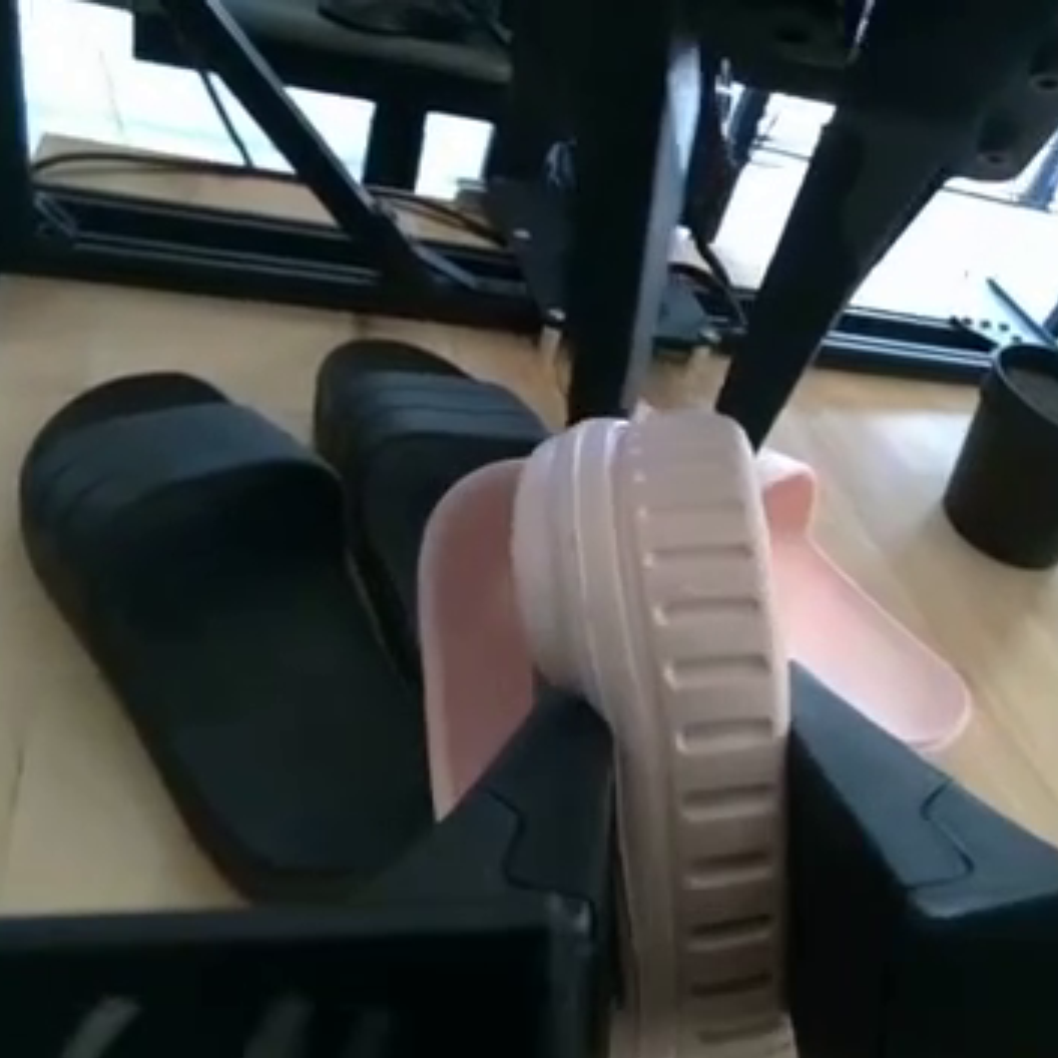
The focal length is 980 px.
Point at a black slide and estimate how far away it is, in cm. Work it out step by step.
Pixel: (181, 509)
Endpoints: (121, 698), (348, 560)
Size in pixels = √((348 − 121)² + (698 − 560)²) = 266 px
Real size ≈ 9.6 cm
Depth = focal length × real size / size in pixels = 980 × 9.6 / 266 = 35.4 cm
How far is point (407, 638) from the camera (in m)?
0.36
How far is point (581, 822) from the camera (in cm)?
7.0
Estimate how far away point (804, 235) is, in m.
0.15
